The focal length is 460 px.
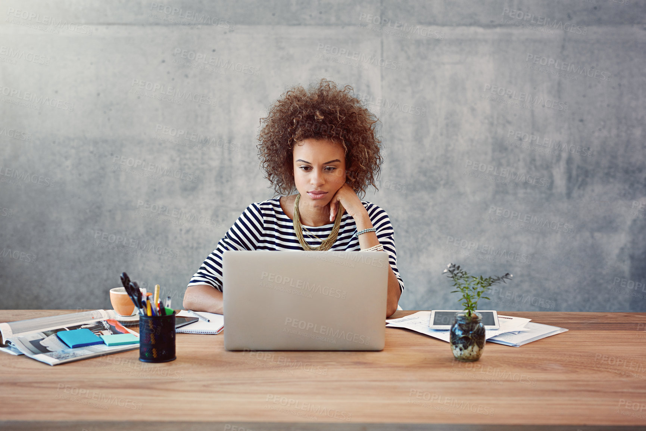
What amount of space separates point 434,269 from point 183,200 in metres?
1.81

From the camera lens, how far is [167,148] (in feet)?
10.5

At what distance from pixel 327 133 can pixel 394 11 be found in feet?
6.11

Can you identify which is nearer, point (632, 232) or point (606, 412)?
point (606, 412)

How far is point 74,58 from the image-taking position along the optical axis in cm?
316

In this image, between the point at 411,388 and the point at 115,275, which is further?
the point at 115,275

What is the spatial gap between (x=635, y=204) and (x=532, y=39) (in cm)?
133

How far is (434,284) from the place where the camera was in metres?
3.22

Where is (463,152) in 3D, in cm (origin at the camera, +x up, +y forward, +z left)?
(43, 318, -97)

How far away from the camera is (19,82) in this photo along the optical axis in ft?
10.4

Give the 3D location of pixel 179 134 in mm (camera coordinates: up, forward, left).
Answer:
(560, 3195, 991)

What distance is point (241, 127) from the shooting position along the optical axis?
320 centimetres

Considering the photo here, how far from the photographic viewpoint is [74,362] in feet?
3.12

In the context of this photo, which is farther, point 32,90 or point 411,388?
point 32,90

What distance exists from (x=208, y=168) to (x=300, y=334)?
2.39 m

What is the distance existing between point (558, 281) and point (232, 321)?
2.87m

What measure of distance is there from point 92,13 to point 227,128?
119 cm

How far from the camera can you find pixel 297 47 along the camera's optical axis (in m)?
3.17

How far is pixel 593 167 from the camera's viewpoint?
3180mm

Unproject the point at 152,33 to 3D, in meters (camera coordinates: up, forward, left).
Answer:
(1.24, 3.16, 1.16)

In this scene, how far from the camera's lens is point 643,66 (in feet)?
10.3
